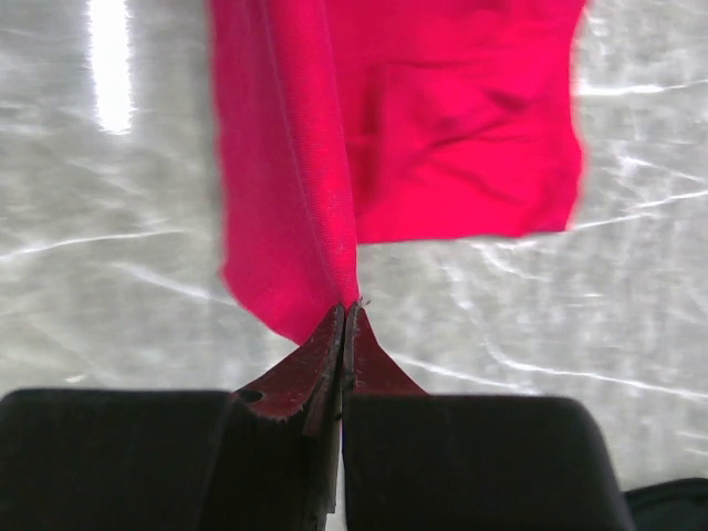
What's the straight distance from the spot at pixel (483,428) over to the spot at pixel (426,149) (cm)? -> 30.2 cm
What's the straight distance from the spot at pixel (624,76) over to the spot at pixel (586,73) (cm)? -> 3.8 cm
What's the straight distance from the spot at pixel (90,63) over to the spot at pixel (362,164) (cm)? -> 17.8 cm
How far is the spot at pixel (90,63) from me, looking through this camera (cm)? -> 25.9 cm
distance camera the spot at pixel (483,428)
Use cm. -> 3.2 cm
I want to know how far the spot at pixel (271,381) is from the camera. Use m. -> 0.084 m
